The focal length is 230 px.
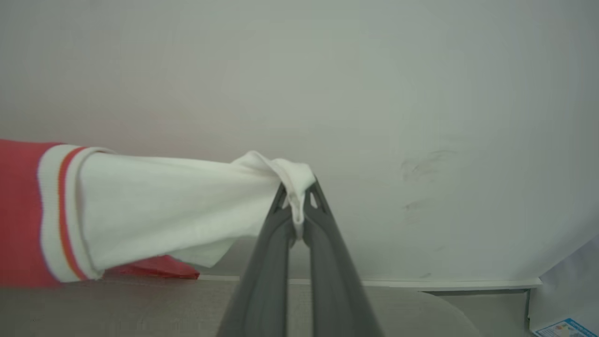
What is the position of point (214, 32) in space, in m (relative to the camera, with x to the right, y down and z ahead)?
(-0.091, -0.143, 0.244)

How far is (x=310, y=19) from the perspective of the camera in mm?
241

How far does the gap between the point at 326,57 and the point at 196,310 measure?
0.340m

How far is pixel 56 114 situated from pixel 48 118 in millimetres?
15

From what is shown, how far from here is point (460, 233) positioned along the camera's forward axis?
1.585 ft

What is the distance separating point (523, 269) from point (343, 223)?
0.588 metres

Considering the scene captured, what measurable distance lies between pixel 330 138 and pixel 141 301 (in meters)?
0.323

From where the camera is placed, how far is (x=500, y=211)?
44.5cm

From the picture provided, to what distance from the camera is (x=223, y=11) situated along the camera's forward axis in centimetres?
23.3

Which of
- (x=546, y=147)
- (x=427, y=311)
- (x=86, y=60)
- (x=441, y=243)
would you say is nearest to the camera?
(x=86, y=60)

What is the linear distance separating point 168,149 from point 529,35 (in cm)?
48.6

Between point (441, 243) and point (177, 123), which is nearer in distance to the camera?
point (177, 123)

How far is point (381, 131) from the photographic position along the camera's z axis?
0.325 meters

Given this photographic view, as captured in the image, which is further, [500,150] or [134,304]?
[500,150]

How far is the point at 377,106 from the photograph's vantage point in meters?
0.303

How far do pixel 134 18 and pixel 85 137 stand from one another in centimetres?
18.6

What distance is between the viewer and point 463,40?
0.847 feet

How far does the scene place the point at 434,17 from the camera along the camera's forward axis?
0.800 ft

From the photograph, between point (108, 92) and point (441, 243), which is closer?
point (108, 92)

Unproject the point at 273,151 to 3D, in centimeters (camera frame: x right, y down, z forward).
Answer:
(-3.7, -2.1, 33.7)

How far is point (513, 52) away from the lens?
0.876ft

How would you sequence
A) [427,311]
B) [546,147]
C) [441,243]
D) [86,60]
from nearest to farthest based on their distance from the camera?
[86,60], [427,311], [546,147], [441,243]

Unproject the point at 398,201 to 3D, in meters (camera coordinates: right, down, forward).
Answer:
(0.181, 0.066, 0.413)
